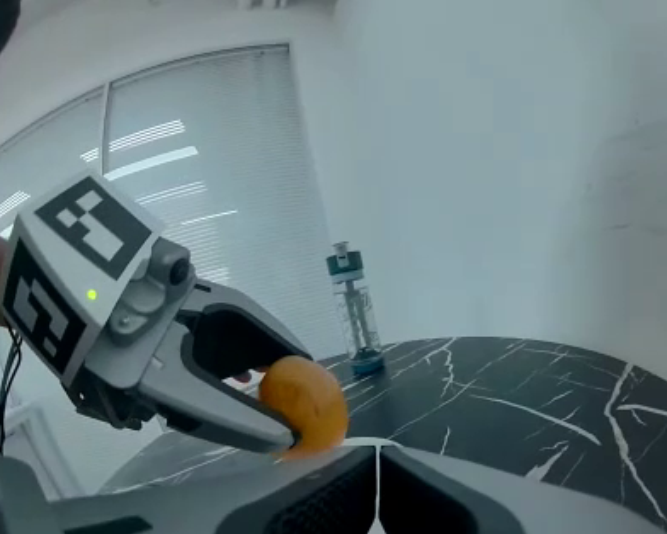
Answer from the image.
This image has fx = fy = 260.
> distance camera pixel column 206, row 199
1242 millimeters
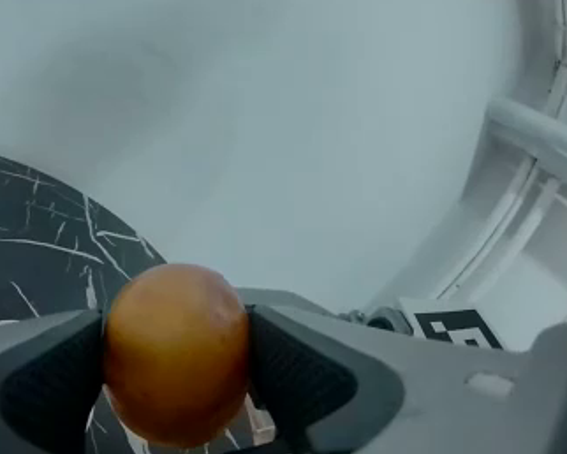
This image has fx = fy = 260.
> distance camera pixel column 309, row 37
605 millimeters
